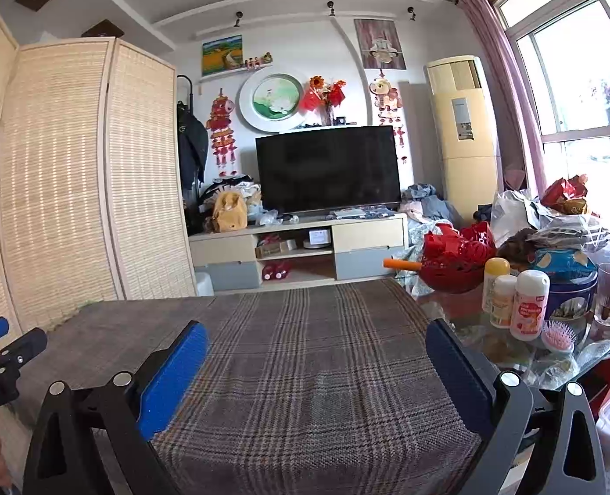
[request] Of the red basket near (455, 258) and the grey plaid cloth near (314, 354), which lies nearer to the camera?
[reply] The grey plaid cloth
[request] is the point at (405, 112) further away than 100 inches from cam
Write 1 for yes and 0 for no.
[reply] 0
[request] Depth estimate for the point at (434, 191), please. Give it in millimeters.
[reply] 1883 millimeters
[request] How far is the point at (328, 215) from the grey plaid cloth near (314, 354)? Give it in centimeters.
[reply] 161.4 centimeters
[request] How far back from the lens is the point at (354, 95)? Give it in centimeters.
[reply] 199.1 centimeters
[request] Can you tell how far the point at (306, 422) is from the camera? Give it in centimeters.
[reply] 25.3 centimeters
